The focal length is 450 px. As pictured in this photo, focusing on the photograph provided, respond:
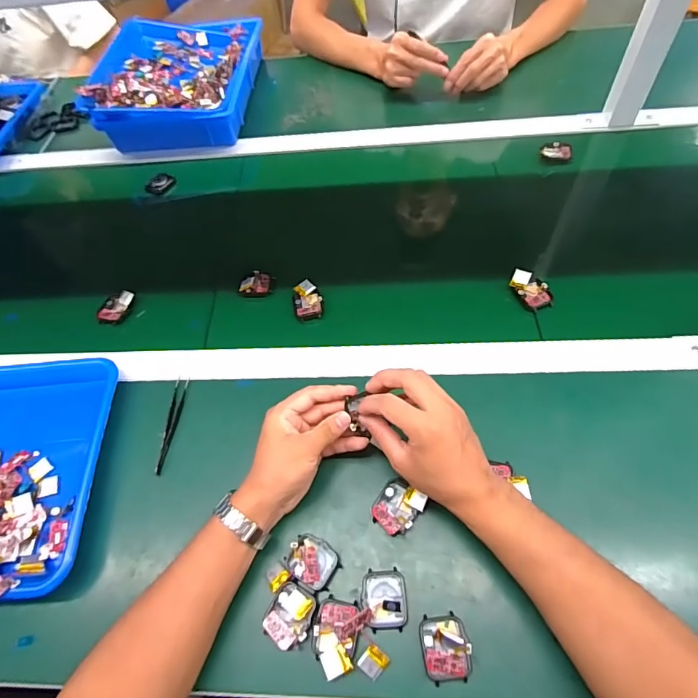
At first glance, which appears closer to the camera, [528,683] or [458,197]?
[528,683]

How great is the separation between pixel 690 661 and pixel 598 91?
0.808 meters

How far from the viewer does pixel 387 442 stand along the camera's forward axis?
39.7 cm

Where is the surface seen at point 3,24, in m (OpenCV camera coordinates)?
(-0.719, -0.677, 0.931)

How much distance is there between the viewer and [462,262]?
130.8 cm

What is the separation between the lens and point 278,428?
1.361ft

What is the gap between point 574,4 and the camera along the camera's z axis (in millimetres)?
827

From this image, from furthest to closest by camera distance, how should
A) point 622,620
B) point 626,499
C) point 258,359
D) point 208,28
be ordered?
point 208,28 → point 258,359 → point 626,499 → point 622,620

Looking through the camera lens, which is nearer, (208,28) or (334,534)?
(334,534)

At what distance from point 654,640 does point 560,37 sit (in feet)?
3.191

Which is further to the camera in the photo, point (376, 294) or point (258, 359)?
point (258, 359)

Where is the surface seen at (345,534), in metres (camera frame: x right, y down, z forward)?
(-0.004, 0.177, 0.427)

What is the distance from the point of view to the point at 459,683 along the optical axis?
1.178 ft

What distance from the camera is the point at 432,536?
0.418 metres

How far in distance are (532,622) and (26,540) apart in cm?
47.3

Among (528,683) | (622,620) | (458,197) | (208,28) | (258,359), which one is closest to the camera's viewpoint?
(622,620)

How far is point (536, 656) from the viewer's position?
1.181 feet

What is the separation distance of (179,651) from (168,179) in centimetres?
65.6

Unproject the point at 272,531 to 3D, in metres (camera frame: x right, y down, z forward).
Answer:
(-0.073, 0.173, 0.424)

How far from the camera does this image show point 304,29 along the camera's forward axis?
2.809 ft

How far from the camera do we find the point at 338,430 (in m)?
0.423

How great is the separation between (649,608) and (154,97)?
89.7cm
